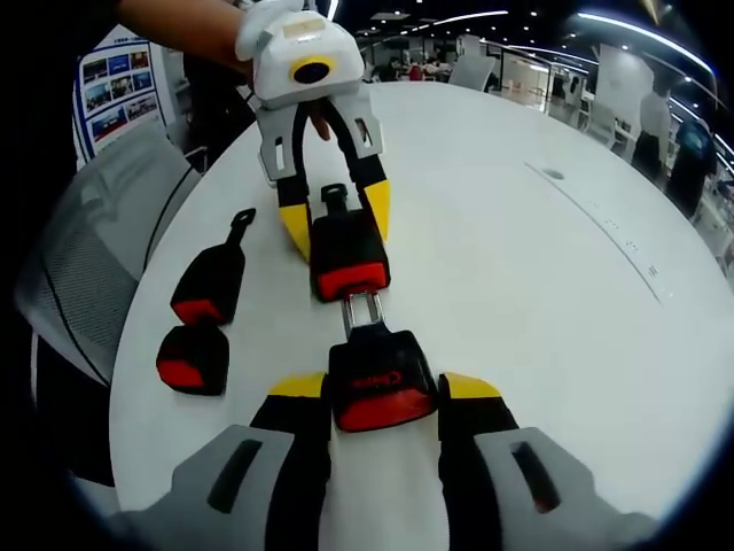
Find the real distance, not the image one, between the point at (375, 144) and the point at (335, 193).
roughly 88mm
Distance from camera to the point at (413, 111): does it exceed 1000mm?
no
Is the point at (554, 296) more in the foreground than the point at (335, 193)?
yes
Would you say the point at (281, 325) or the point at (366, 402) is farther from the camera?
the point at (281, 325)
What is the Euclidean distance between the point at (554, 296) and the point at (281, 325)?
roughly 203mm
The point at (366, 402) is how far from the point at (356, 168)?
roughly 158mm
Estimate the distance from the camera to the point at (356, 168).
roughly 175mm
